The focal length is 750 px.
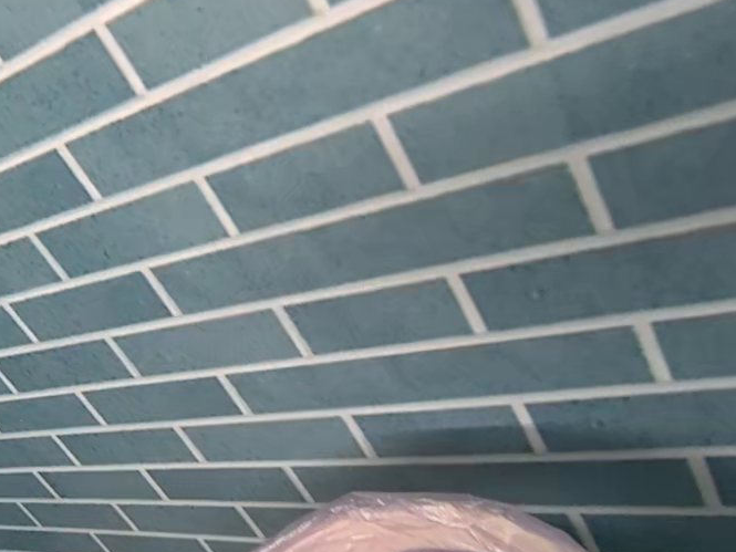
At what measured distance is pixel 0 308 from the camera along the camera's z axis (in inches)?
17.89

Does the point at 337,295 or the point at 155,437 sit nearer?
the point at 337,295

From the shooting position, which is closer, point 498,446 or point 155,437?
point 498,446

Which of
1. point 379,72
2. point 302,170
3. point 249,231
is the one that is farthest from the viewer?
point 249,231

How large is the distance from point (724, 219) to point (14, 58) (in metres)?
0.296

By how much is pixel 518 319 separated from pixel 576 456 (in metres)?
0.090

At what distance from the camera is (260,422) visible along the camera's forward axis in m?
0.471

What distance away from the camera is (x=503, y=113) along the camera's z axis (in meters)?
0.306

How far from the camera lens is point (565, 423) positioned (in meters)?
0.412

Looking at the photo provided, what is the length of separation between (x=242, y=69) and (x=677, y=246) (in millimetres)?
179

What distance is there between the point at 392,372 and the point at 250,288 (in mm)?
83

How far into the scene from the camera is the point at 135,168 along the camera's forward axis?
0.353 m

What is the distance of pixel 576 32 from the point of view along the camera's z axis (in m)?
0.281

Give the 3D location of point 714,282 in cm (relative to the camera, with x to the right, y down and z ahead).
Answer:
(12.6, 0.0, 34.2)

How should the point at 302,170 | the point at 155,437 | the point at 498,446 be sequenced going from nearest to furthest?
the point at 302,170, the point at 498,446, the point at 155,437

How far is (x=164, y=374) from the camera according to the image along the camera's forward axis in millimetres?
461

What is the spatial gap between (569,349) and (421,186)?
0.101 m

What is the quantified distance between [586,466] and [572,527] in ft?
0.169

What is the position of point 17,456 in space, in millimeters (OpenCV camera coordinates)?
(-291, 144, 586)

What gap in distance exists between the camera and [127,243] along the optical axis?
38.9cm

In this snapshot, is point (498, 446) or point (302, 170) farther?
point (498, 446)

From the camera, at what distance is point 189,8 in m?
0.291

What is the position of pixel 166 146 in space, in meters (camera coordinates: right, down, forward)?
(-0.094, -0.057, 0.339)
